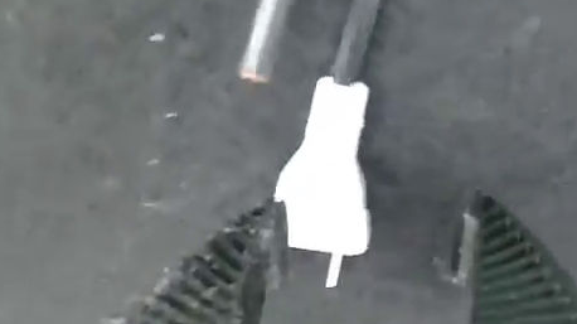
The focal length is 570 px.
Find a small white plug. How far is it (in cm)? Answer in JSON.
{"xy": [328, 173], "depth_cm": 12.4}
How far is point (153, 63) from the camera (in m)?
0.123
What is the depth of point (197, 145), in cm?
13.3
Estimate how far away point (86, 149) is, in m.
0.136
